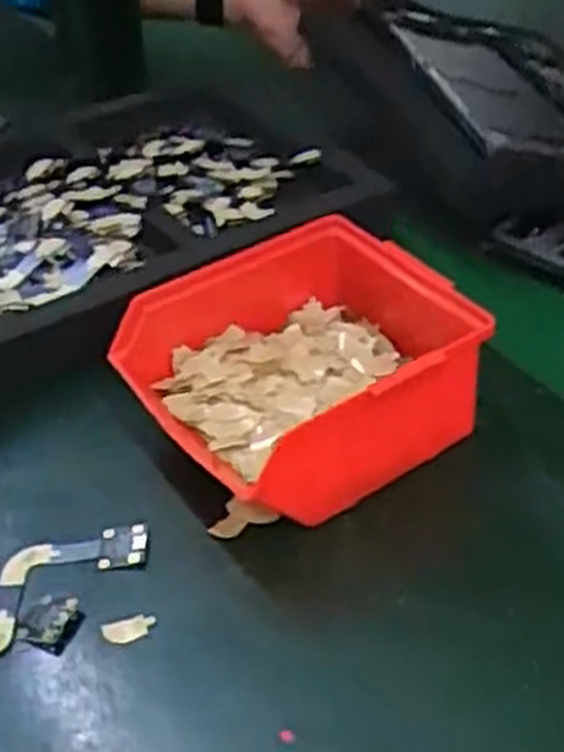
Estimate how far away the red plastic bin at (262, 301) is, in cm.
44.9
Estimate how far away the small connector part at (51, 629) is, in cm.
37.8
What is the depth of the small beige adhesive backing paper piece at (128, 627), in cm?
37.8
